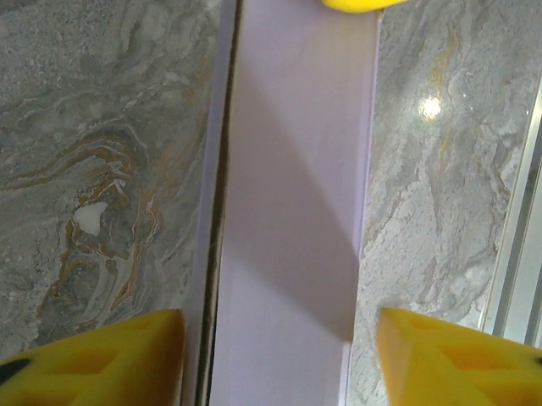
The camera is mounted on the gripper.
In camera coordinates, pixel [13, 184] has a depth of 20.2 cm.
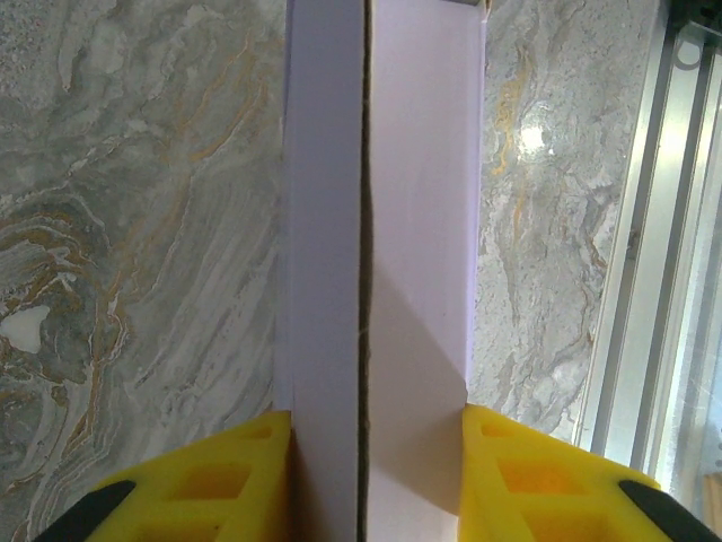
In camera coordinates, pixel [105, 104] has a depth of 20.4 cm.
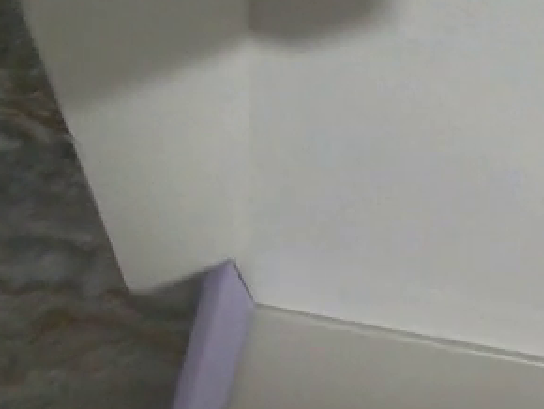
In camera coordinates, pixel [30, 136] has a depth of 28.0 cm.
